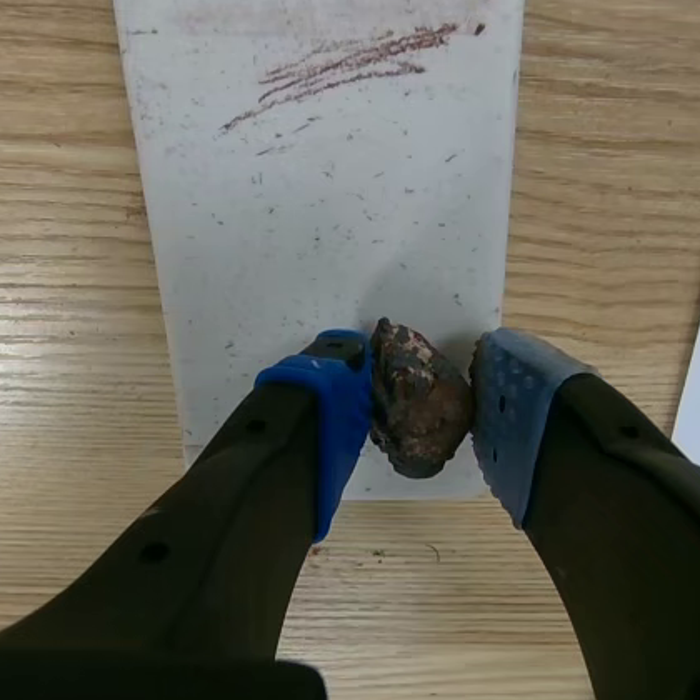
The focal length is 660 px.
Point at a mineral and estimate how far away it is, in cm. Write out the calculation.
Location: (415, 397)
Edges: (372, 399), (472, 399)
Span in the image = 472 - 372 = 100 px
Real span ≈ 2.1 cm
Depth = focal length × real span / span in the image = 660 × 2.1 / 100 = 13.9 cm
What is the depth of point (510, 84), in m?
0.099
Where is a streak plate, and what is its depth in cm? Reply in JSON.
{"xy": [324, 214], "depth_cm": 10.8}
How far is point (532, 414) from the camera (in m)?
0.115
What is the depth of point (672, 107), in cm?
11.1
